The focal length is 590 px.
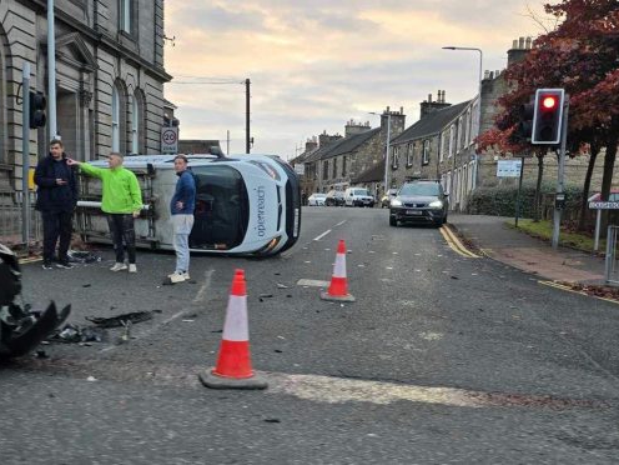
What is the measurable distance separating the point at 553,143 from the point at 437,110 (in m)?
43.7

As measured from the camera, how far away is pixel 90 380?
4144 millimetres

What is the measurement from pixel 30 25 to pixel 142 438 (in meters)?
15.7

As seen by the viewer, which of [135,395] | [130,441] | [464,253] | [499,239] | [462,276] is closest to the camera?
[130,441]

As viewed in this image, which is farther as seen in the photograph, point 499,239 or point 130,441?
point 499,239

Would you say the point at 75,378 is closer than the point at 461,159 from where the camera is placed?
Yes

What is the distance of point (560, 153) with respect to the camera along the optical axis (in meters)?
13.4

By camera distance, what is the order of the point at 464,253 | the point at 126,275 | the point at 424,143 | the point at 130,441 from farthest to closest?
1. the point at 424,143
2. the point at 464,253
3. the point at 126,275
4. the point at 130,441

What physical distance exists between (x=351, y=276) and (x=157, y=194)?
401cm

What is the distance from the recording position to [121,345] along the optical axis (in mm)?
5079

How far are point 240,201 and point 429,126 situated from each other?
4186cm

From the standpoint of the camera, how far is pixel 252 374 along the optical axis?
4.36m

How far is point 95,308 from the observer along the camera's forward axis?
21.3 feet

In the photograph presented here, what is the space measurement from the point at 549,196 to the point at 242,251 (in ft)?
70.9

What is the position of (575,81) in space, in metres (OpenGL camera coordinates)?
(6.22, 3.52, -14.11)

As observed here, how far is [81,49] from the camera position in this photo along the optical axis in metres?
18.3

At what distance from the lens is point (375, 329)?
6219 millimetres

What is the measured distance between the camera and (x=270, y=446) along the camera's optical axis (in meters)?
3.28

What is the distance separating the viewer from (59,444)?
315 centimetres

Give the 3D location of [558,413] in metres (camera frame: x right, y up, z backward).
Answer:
(1.69, -1.22, -4.09)

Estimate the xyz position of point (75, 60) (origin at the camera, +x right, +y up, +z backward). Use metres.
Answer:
(-7.44, 5.45, -18.36)

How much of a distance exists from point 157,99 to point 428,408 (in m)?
24.3

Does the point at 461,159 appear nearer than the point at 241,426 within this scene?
No
